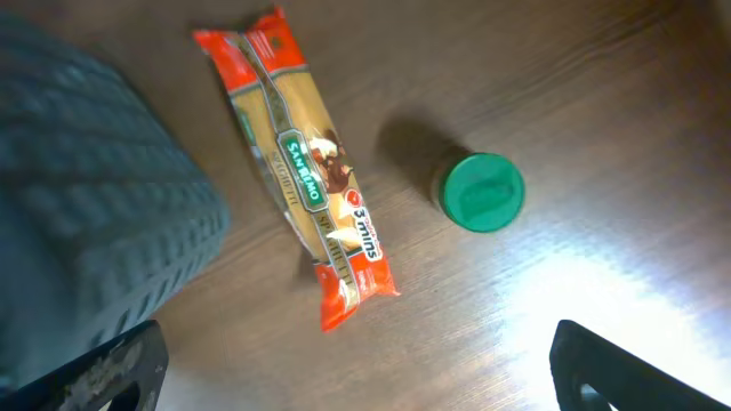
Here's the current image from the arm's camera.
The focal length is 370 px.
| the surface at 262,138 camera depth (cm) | 34.8 |
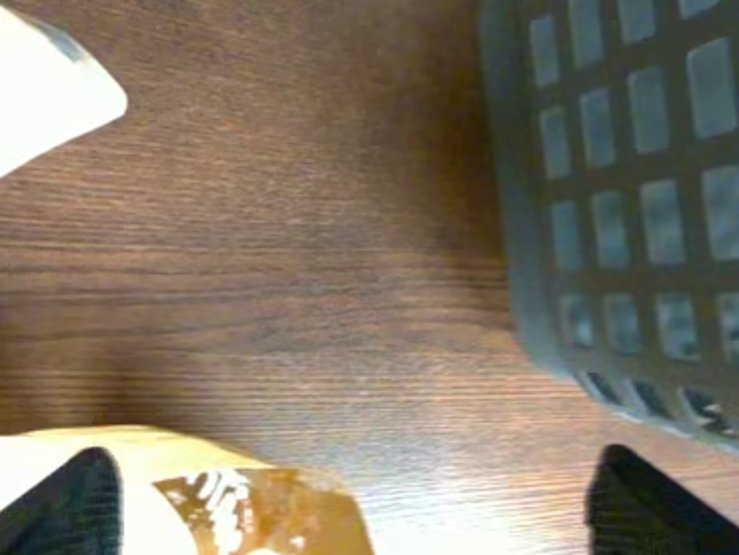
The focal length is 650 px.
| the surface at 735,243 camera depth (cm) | 17.8 |
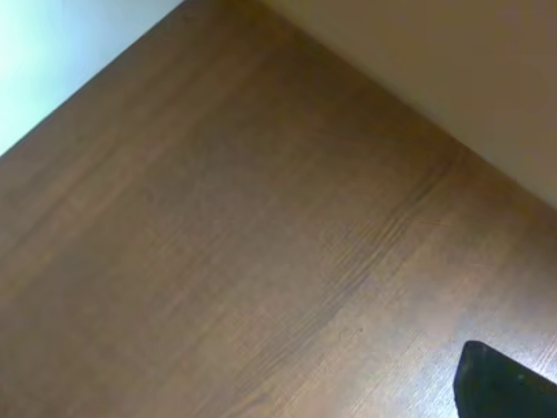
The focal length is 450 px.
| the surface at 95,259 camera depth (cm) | 48.6 |
